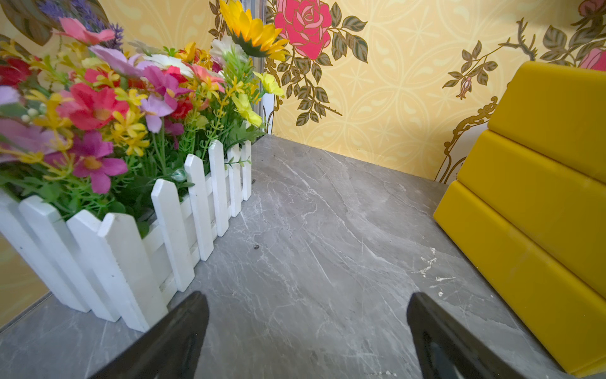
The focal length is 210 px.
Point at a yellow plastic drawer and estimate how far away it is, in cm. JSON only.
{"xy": [497, 257], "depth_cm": 25.5}
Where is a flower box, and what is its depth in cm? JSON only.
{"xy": [116, 274], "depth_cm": 13.5}
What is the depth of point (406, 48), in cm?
41.2
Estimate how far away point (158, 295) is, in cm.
17.3
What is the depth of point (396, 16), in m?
0.394
